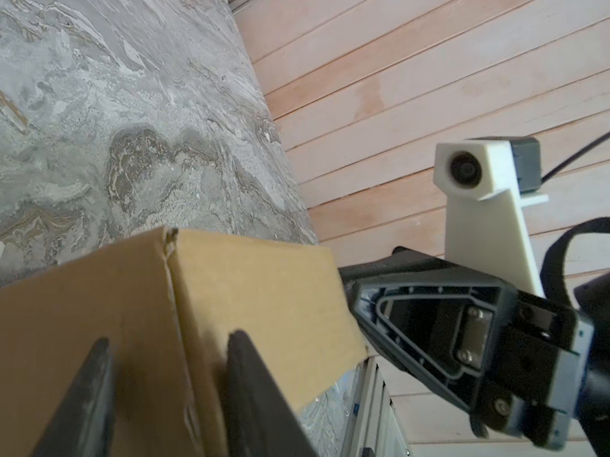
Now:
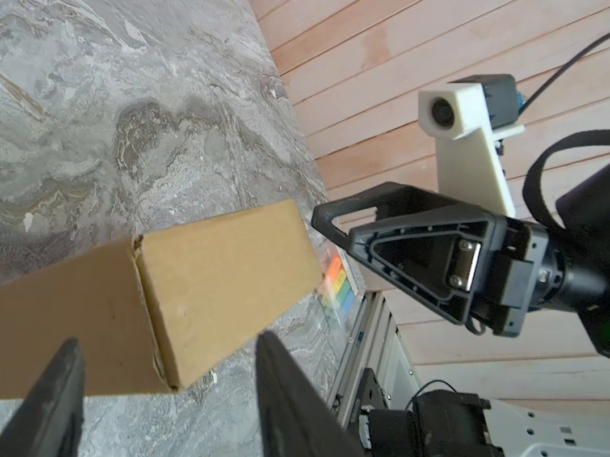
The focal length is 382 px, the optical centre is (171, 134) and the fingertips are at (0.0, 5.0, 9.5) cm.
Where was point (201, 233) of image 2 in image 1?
[243, 251]
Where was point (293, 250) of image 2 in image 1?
[336, 307]
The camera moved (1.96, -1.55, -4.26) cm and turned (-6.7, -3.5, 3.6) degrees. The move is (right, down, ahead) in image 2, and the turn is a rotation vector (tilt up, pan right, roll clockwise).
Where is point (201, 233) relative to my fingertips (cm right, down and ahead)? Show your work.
Same point in image 1: (243, 251)
Lens distortion: small
With the camera's turn undone = (243, 251) rotated by (6.7, 3.5, -3.6) degrees = (271, 200)
Shift in x = 271 - 201 = 70 px
Pixels from centre = 271 - 171 = 100 px
Depth = (focal length · move right - pixels from centre · move ahead) / shift = (382 · 1.96 - 100 · (-4.26)) / 70 = (748.72 - (-426)) / 70 = 1174.72 / 70 = 16.8 cm
Right of the camera ≈ 1.4 cm
Down from the camera ≈ 4.1 cm
Offset = (right, down, depth) - fingertips = (1.4, 4.1, 16.8) - (0.0, 5.0, 9.5) = (1.4, -0.9, 7.3) cm
Between the fingers? no
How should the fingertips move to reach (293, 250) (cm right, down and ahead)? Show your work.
Same point in image 1: (336, 307)
Lens distortion: small
With the camera's turn undone = (336, 307) rotated by (6.7, 3.5, -3.6) degrees = (366, 249)
Shift in x = 366 - 293 = 73 px
Pixels from centre = 366 - 171 = 195 px
Depth = (focal length · move right - pixels from centre · move ahead) / shift = (382 · 1.96 - 195 · (-4.26)) / 73 = (748.72 - (-830.7)) / 73 = 1579.42 / 73 = 21.6 cm
Right of the camera ≈ 6.9 cm
Down from the camera ≈ 6.1 cm
Offset = (right, down, depth) - fingertips = (6.9, 6.1, 21.6) - (0.0, 5.0, 9.5) = (6.9, 1.1, 12.1) cm
Between the fingers? no
